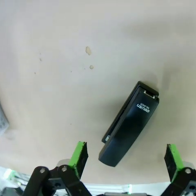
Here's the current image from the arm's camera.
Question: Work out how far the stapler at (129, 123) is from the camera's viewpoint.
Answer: Looks like 6.8 in.

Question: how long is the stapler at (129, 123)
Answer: Around 4.8 in long.

